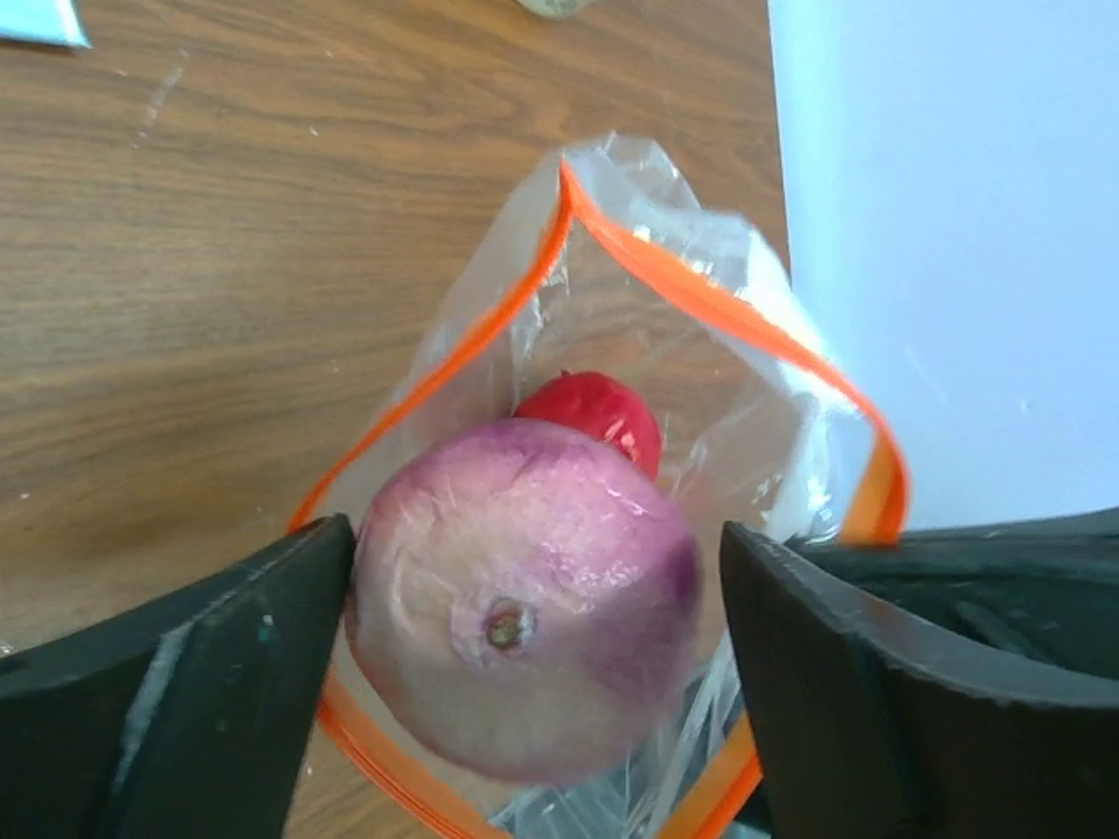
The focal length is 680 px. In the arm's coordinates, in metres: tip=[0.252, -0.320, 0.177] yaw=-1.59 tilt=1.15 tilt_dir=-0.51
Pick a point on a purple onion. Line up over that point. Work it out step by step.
Purple onion: at (516, 603)
Going straight down, the gripper lands at: (533, 537)
Error right in the picture ≈ -0.019 m
Error up in the picture ≈ -0.010 m
Picture right, in the arm's axes = (cos(yaw), sin(yaw)) = (cos(-1.59), sin(-1.59)) = (-0.019, -1.000)
Picture up, in the arm's axes = (-sin(yaw), cos(yaw)) = (1.000, -0.019)
Move = error right × picture right + error up × picture up = -0.019 × (-0.019, -1.000) + (-0.010) × (1.000, -0.019) = (-0.010, 0.019) m
Target = tip + move = (0.252, -0.320) + (-0.010, 0.019) = (0.242, -0.301) m
Length of the move = √((-0.010)² + 0.019²) = 0.021 m
Lined up before the move (within 0.02 m)? 0.021 ≥ 0.02, so no
